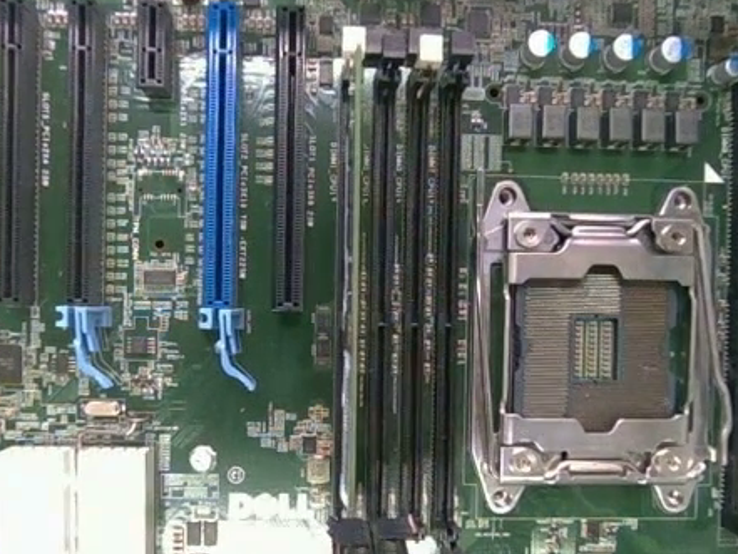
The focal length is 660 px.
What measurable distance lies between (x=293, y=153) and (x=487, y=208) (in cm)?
6.2

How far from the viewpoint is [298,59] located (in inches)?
7.98

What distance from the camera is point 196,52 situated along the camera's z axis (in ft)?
0.674

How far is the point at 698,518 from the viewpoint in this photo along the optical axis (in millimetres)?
208

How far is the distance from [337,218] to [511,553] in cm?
11.8

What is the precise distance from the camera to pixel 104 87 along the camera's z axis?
0.664 ft

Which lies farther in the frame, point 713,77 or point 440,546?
point 713,77

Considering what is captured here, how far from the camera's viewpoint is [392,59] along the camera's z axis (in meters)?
0.191

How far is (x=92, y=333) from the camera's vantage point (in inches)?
7.41

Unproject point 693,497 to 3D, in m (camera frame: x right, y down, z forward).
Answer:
(0.104, 0.071, 0.208)

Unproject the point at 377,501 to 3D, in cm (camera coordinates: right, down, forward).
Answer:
(0.3, 6.9, 19.8)

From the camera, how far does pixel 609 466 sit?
20.2 centimetres

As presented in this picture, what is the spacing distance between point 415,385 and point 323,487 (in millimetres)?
43

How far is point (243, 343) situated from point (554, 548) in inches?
4.61

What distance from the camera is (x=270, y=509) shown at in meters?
0.197

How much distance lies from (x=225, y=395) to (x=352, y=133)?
0.089 metres

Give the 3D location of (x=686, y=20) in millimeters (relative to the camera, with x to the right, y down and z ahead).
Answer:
(101, -81, 219)

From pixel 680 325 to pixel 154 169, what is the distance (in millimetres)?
170

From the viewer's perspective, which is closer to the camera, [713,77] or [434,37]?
[434,37]

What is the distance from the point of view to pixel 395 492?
19.9 cm
